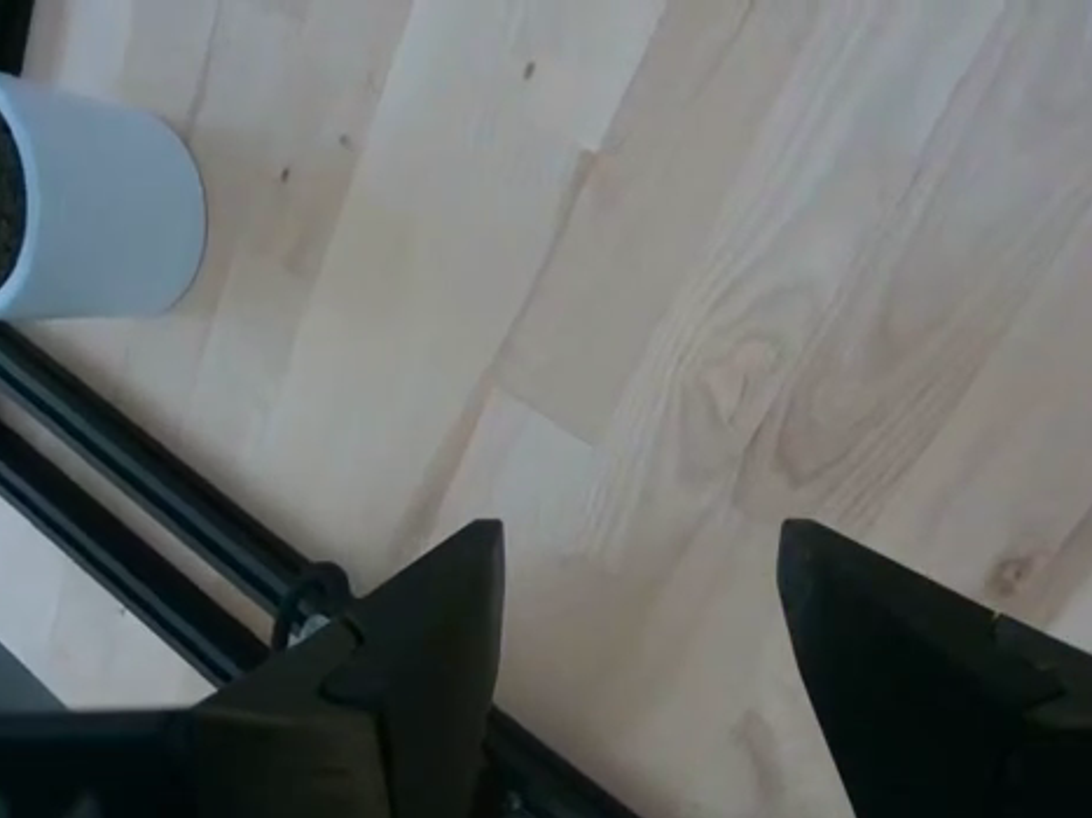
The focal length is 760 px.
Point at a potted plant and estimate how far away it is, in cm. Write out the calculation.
Location: (24, 183)
Endpoints: (15, 78), (15, 319)
Apparent size = 319 - 78 = 241 px
True size ~ 9.0 cm
Depth = focal length * true size / apparent size = 760 * 9.0 / 241 = 28.4 cm
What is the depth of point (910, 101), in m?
0.221
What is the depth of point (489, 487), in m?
0.300
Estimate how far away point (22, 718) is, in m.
0.035
